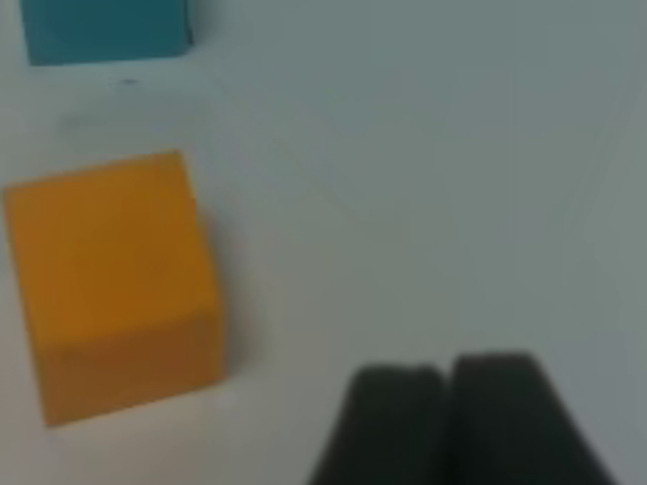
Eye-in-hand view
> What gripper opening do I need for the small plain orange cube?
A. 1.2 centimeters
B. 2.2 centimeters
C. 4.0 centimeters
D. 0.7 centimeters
C
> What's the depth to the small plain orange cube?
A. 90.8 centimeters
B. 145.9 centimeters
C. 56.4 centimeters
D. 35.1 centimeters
D
